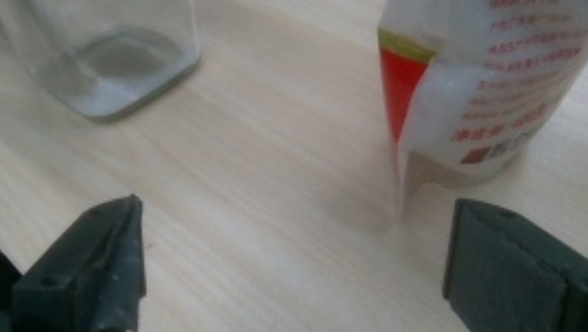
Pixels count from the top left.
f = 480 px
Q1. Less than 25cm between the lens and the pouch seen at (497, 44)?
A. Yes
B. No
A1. A

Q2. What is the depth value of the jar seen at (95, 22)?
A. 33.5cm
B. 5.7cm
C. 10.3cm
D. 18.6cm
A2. D

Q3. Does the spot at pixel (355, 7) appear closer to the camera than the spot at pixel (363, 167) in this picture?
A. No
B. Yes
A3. A

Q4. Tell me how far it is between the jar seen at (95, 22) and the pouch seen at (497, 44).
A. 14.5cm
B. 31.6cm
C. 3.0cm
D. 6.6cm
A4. A

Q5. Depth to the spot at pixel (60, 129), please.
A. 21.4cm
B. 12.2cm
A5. A

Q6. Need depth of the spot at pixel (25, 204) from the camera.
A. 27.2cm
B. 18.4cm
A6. B

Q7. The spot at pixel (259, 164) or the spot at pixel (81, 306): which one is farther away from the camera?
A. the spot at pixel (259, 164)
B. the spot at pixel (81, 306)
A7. A

